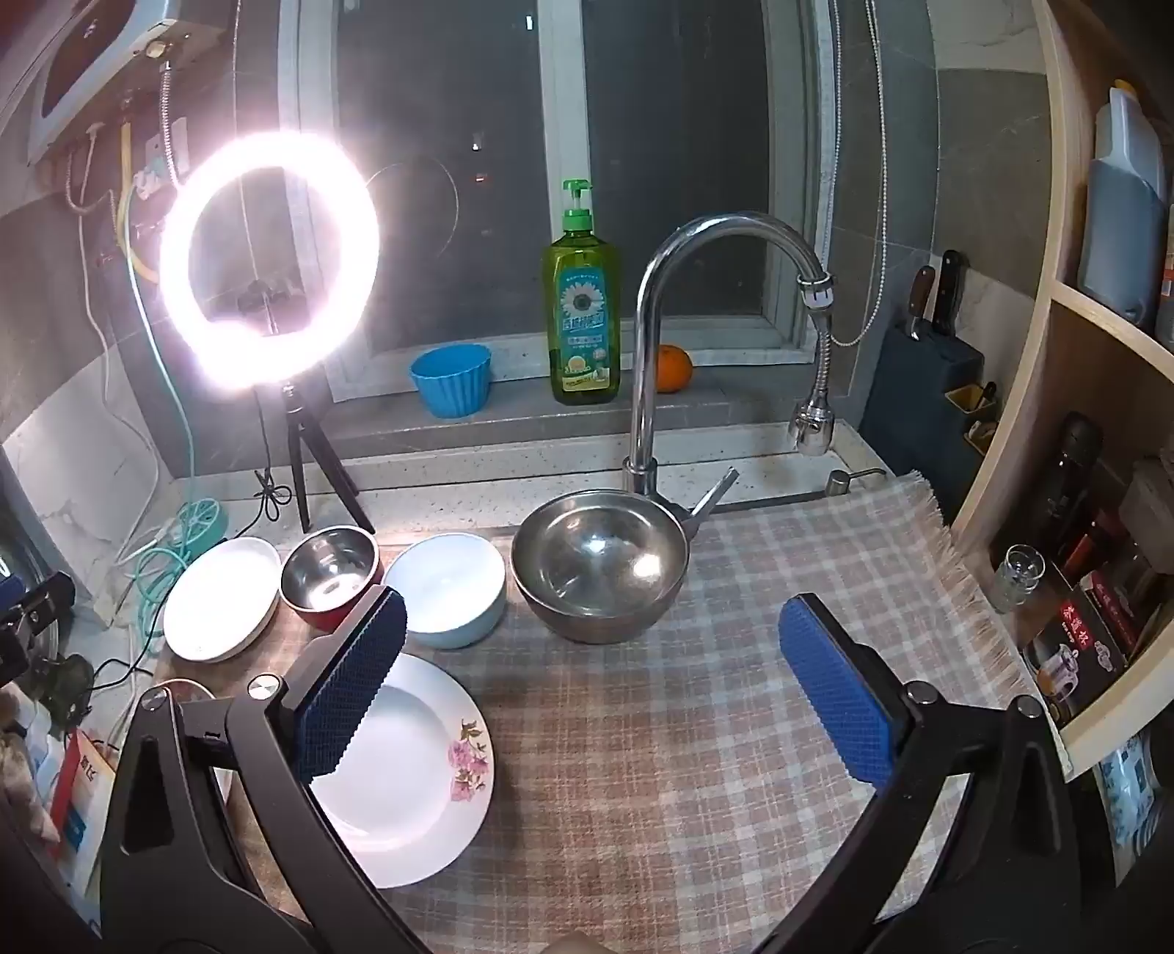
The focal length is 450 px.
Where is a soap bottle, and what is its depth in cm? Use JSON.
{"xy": [580, 266], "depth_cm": 48.3}
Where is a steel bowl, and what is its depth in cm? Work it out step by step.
Position in the image: (601, 561)
Opposite edges: (513, 566), (687, 566)
Apparent size = 687 - 513 = 174 px
Actual size ≈ 14.0 cm
Distance = focal length × actual size / apparent size = 450 × 14.0 / 174 = 36.2 cm
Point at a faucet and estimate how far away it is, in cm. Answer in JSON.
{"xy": [813, 422], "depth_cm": 43.0}
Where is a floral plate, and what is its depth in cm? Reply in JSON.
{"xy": [405, 800], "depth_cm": 24.2}
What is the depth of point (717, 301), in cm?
68.7
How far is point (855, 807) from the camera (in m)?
0.220
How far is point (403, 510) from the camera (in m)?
0.566
